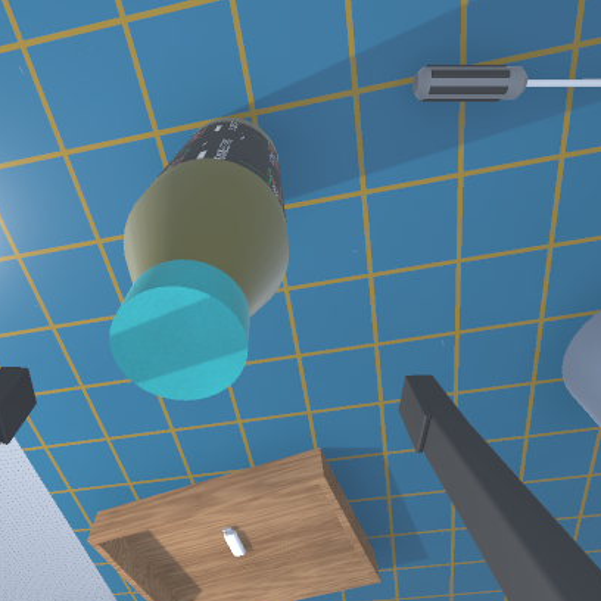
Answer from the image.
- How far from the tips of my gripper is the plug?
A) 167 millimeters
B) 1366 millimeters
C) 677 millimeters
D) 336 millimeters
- D
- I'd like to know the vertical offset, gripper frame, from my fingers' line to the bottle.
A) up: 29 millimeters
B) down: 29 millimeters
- A
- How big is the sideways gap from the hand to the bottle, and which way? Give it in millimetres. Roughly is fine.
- Left: 3 millimeters
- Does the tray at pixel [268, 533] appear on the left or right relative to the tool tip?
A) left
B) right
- B
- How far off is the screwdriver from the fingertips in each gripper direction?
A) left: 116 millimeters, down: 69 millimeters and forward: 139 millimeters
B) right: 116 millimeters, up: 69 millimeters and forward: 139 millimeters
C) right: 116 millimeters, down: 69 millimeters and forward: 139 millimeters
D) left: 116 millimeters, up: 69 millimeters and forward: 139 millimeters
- B
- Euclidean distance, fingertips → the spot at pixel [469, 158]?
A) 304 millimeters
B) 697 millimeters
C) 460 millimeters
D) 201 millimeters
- D
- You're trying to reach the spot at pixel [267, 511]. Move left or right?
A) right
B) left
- A
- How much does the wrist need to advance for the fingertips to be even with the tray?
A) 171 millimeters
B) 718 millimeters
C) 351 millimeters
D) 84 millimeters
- A
